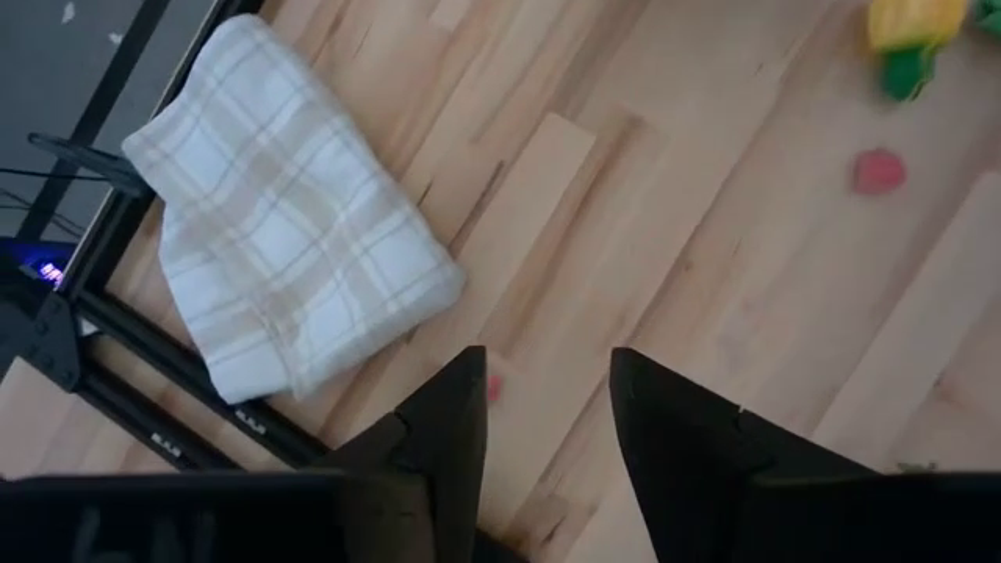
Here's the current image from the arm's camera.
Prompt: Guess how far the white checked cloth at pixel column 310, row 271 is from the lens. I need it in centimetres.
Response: 36.3 cm

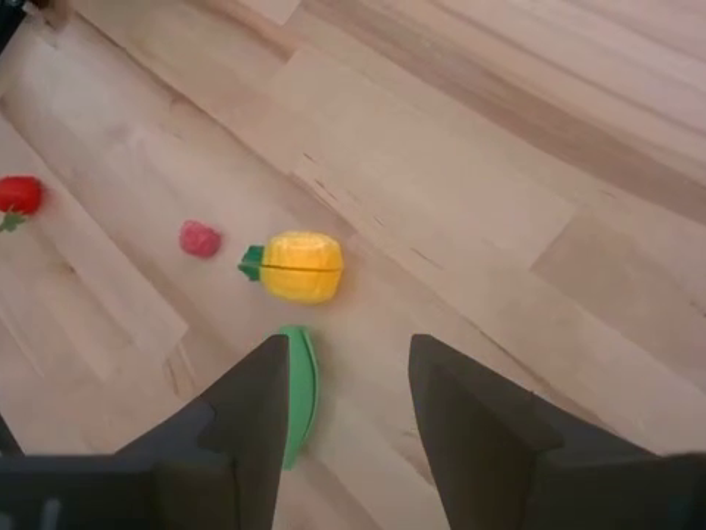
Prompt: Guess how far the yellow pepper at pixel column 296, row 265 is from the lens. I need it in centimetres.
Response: 30.2 cm

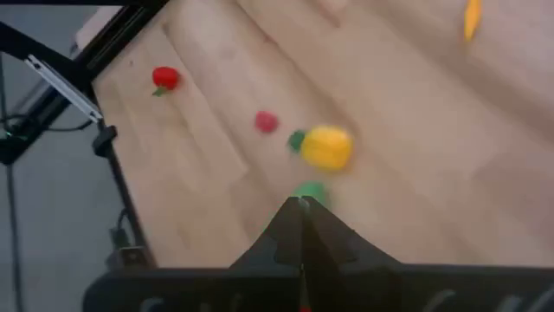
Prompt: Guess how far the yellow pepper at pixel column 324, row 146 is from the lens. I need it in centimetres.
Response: 29.8 cm

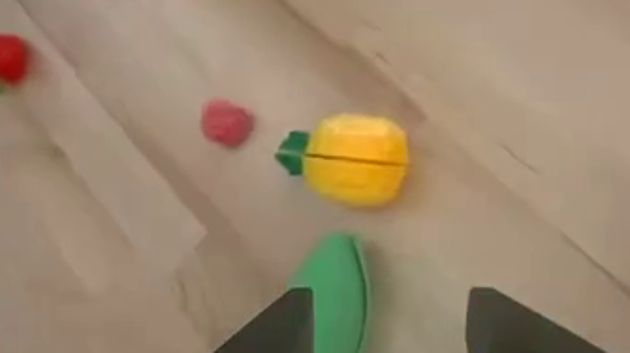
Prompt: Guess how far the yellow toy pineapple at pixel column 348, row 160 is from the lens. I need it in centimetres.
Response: 30.5 cm

